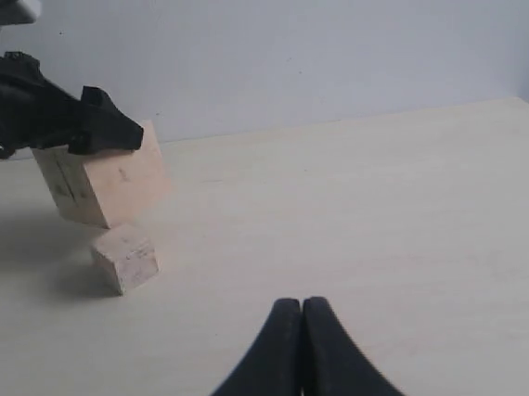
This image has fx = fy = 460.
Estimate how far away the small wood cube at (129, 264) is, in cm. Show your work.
Physical size ≈ 5.4 cm
Edges: (108, 232), (142, 283)
Apparent size = sqrt((142 - 108)^2 + (283 - 232)^2) = 61 px
Distance = focal length * physical size / apparent size = 460 * 5.4 / 61 = 40.7 cm
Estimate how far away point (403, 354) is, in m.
0.323
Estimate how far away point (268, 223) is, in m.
0.473
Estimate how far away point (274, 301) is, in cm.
37.7
